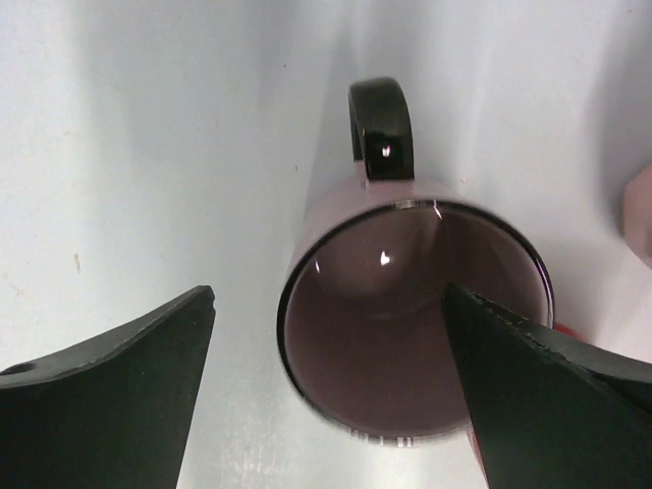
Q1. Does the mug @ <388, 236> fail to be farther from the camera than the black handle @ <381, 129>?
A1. no

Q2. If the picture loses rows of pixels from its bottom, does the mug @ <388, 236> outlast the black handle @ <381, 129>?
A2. no

